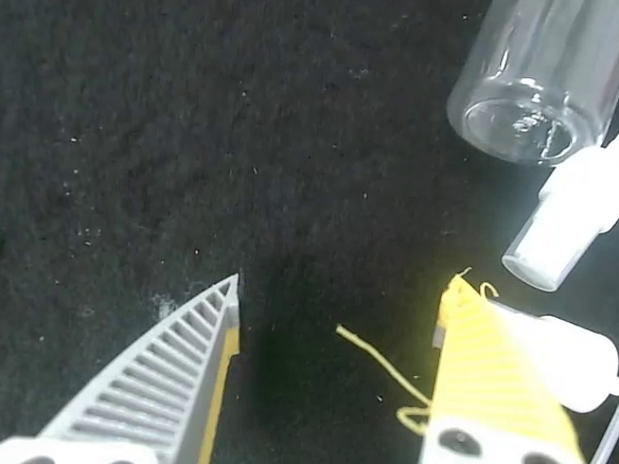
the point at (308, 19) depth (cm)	16
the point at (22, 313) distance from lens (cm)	13
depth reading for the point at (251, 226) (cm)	14
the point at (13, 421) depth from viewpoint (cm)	13
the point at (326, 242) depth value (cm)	15
